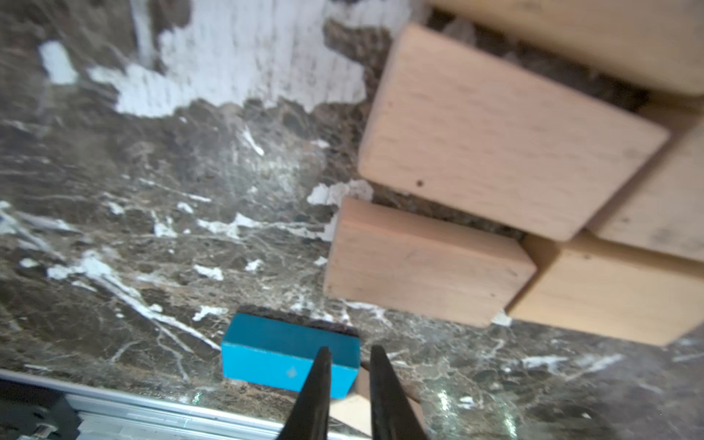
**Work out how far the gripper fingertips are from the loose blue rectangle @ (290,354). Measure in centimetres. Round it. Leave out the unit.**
3

